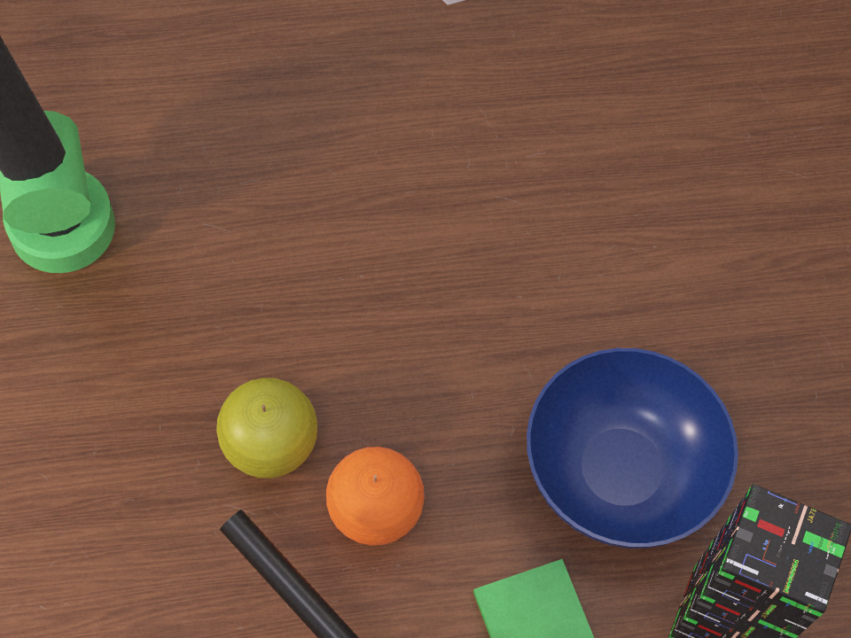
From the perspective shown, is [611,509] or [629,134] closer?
[611,509]

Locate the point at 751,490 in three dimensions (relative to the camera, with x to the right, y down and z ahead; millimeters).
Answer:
(223, 117, 1008)

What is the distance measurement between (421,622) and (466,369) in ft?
0.730

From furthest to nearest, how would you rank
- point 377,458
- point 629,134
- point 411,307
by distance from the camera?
point 629,134
point 411,307
point 377,458

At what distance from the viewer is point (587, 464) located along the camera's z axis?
4.028 feet

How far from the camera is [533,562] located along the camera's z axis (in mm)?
1194

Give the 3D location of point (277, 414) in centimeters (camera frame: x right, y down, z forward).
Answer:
(-11.7, 7.5, 116.3)

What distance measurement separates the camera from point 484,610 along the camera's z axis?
1167 millimetres

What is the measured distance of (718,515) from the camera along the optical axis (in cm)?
121.7

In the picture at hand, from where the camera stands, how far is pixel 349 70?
1395 mm

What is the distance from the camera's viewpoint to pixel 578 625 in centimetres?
116.5

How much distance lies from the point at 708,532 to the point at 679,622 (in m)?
0.107

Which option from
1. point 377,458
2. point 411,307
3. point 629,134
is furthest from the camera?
point 629,134

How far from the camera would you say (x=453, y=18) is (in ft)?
4.676

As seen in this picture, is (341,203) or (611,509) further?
(341,203)

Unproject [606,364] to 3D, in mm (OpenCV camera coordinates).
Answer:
(151, 38, 1227)

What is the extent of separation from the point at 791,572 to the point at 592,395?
0.296 metres

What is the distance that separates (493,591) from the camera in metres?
1.174

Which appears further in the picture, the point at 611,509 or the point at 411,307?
the point at 411,307

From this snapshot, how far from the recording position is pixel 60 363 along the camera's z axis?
1.256 metres

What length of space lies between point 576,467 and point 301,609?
0.283 m

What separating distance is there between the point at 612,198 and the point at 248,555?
0.494 m

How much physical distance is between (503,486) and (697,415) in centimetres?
17.2
